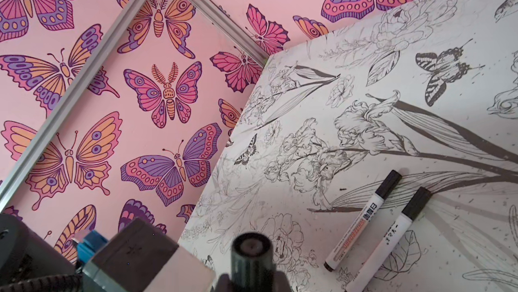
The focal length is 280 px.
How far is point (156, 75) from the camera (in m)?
0.754
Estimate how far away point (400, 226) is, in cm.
28.9
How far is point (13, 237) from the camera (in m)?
0.155
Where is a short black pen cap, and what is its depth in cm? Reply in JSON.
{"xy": [392, 179], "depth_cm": 32.3}
